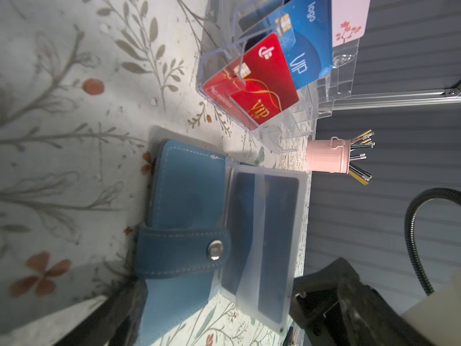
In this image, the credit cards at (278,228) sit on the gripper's right.
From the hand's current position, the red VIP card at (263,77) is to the right.
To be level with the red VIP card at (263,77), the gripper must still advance 9 centimetres.
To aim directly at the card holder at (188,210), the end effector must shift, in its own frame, up.
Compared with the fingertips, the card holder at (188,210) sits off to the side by 3 centimetres left.
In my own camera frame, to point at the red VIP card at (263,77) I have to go up.
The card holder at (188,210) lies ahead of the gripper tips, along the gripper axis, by 3 centimetres.
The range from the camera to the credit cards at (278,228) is 13 centimetres.
